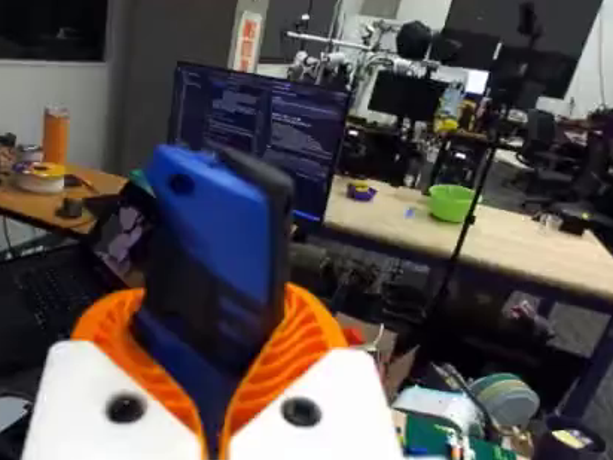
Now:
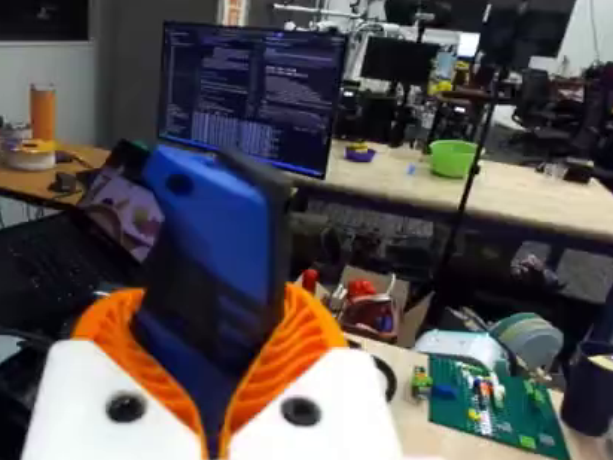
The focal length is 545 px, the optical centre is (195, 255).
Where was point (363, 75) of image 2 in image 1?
[371, 108]
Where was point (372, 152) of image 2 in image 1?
[373, 191]
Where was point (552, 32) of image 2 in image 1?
[560, 74]
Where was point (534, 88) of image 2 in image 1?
[539, 129]
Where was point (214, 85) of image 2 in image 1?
[222, 126]
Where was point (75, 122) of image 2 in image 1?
[85, 148]
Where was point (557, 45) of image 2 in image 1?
[564, 87]
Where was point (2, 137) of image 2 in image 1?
[13, 157]
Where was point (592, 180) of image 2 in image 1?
[586, 232]
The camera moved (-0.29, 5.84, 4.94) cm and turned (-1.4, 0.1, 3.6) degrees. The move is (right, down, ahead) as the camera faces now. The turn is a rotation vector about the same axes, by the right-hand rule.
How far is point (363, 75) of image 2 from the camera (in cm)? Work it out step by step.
In image 1: (371, 108)
Lens distortion: small
Corrected for the turn = (371, 108) rotated by (1.4, -0.1, -3.6) degrees = (361, 83)
Disparity in y = 83 - 75 = 8 px, too small to triangulate
Depth: about 489.9 cm
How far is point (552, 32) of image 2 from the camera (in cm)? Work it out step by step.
In image 1: (560, 74)
Lens distortion: small
Corrected for the turn = (560, 74) rotated by (1.4, -0.1, -3.6) degrees = (549, 37)
Disparity in y = 37 - 32 = 5 px, too small to triangulate
Depth: about 601.7 cm
